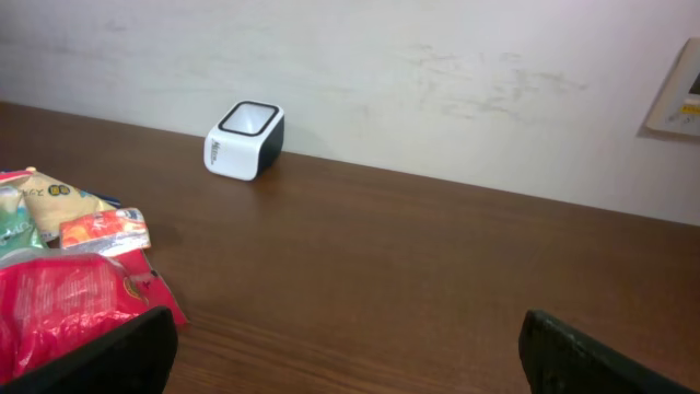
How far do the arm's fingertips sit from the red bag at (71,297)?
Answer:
approx. 26.7 cm
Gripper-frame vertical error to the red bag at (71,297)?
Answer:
down 10.6 cm
